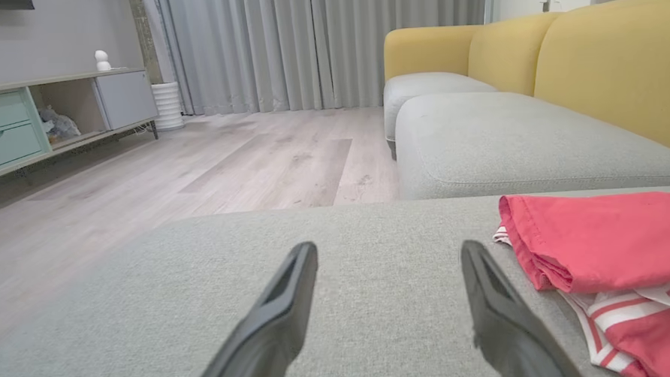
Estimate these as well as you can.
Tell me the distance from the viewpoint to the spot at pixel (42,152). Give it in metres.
Around 1.932 m.
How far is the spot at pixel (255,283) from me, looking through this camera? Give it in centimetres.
The depth is 31.7 cm.
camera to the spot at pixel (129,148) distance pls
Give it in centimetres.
Approximately 268.9 cm.
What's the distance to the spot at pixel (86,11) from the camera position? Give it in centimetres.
The spot at pixel (86,11) sits about 274.4 cm away.
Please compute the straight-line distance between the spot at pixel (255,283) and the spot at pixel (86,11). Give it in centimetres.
That's roughly 316.0 cm.
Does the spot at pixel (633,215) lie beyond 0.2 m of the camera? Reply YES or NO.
YES.
